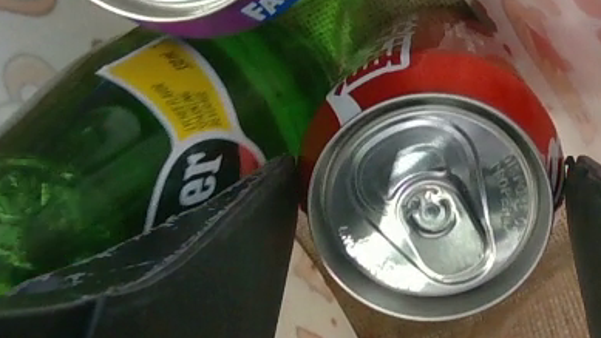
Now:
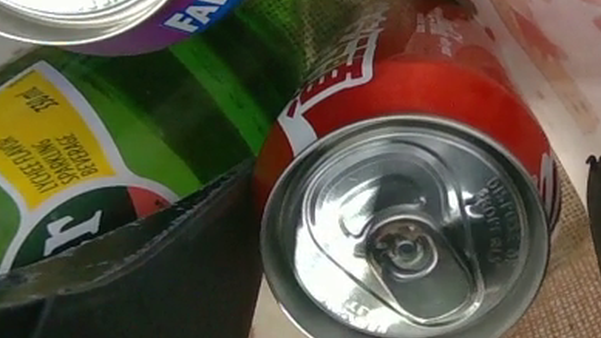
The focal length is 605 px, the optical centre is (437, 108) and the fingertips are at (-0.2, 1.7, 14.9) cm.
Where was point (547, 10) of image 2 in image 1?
[558, 24]
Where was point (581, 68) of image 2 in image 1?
[584, 79]
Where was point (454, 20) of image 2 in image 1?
[476, 33]
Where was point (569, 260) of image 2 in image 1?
[564, 263]
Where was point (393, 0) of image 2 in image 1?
[422, 13]
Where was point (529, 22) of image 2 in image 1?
[542, 38]
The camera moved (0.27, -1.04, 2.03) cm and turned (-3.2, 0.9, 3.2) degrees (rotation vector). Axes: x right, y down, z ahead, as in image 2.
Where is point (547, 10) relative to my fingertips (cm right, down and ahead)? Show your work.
Match in image 1: (558, 24)
Lens distortion: small
With the camera's turn undone = (558, 24) rotated by (3.2, -0.9, -3.2) degrees = (543, -17)
Shift in y = -17 - 10 = -27 px
Pixels from centre = -17 - 108 = -125 px
Depth = (focal length * move down - pixels from centre * move ahead) / shift = (605 * (-1.04) - (-125) * 2.03) / (-27) = (-629.2 - (-253.75)) / (-27) = -375.45 / (-27) = 13.9 cm
Right of the camera = (x - centre x) * depth / focal length = (547 - 437) * 13.9 / 605 = 2.5 cm
Down from the camera = (y - centre y) * depth / focal length = (10 - 108) * 13.9 / 605 = -2.3 cm
From the fingertips = (right, down, depth) - fingertips = (2.5, -2.3, 13.9) - (-0.2, 1.7, 14.9) = (2.7, -4.0, -1.0) cm
If I closed now, would that point be between the fingertips? no
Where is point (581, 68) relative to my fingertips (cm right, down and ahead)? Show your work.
Match in image 1: (584, 79)
Lens distortion: small
With the camera's turn undone = (584, 79) rotated by (3.2, -0.9, -3.2) degrees = (572, 37)
Shift in y = 37 - 68 = -31 px
Pixels from centre = 37 - 108 = -71 px
Depth = (focal length * move down - pixels from centre * move ahead) / shift = (605 * (-1.04) - (-71) * 2.03) / (-31) = (-629.2 - (-144.13)) / (-31) = -485.07 / (-31) = 15.6 cm
Right of the camera = (x - centre x) * depth / focal length = (581 - 437) * 15.6 / 605 = 3.7 cm
Down from the camera = (y - centre y) * depth / focal length = (68 - 108) * 15.6 / 605 = -1.0 cm
From the fingertips = (right, down, depth) - fingertips = (3.7, -1.0, 15.6) - (-0.2, 1.7, 14.9) = (3.9, -2.7, 0.7) cm
If I closed now, would that point be between the fingertips? no
